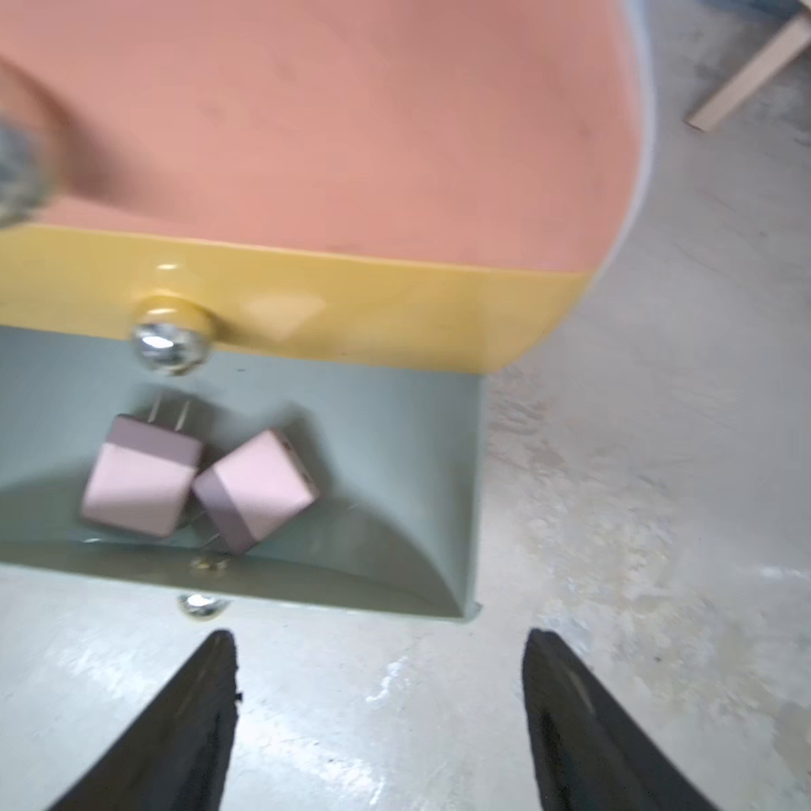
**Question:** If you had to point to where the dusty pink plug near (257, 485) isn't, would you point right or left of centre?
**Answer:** Right.

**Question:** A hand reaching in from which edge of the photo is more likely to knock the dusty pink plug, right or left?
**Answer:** Left.

